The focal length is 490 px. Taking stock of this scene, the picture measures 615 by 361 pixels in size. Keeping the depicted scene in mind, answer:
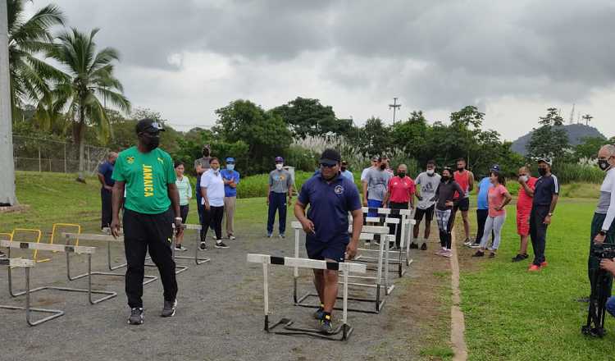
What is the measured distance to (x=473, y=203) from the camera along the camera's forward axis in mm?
25016

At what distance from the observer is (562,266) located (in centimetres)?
880

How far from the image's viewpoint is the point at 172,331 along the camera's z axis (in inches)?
203

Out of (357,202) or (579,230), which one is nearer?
(357,202)

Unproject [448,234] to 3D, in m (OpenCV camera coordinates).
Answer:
(2.94, 1.12, 10.27)

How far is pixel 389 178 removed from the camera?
449 inches

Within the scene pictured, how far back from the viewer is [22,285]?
6.94 metres

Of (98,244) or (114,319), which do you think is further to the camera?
(98,244)

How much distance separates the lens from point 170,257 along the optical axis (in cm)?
560

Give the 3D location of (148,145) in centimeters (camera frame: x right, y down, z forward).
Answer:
(-176, -39, 543)

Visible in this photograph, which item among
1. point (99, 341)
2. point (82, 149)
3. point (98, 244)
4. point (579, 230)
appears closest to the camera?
point (99, 341)

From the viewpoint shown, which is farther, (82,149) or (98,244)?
(82,149)

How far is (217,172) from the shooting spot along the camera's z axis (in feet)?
34.5

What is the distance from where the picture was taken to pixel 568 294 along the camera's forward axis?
22.4 feet

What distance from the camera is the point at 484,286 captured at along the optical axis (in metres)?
7.38

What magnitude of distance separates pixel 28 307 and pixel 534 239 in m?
7.57

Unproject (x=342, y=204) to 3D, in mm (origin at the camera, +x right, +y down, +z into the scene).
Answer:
(378, 262, 5336)

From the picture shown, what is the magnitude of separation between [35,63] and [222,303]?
2310cm

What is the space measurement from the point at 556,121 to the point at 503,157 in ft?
17.4

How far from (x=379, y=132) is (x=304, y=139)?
7417mm

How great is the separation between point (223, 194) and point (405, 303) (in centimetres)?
522

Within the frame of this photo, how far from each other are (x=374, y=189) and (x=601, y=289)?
6404mm

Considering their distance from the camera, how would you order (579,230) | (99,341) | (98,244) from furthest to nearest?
(579,230)
(98,244)
(99,341)
